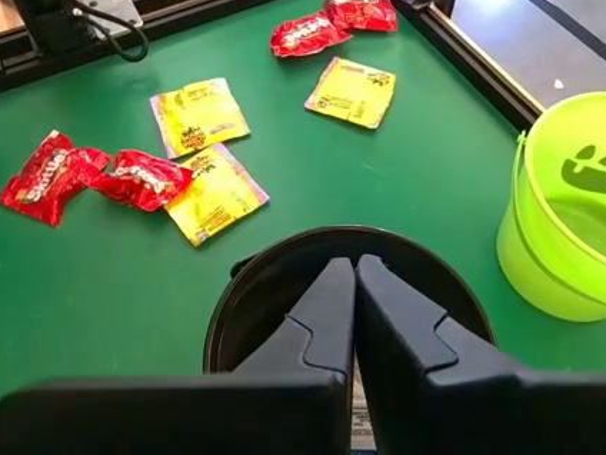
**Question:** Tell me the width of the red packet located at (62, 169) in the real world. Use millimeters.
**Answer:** The red packet located at (62, 169): about 73 millimeters.

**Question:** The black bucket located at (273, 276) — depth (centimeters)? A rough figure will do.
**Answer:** About 28 centimeters from the camera.

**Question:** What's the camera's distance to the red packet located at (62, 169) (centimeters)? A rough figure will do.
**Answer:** That's 42 centimeters.

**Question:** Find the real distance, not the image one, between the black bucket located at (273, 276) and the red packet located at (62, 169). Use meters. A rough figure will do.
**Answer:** About 0.26 meters apart.

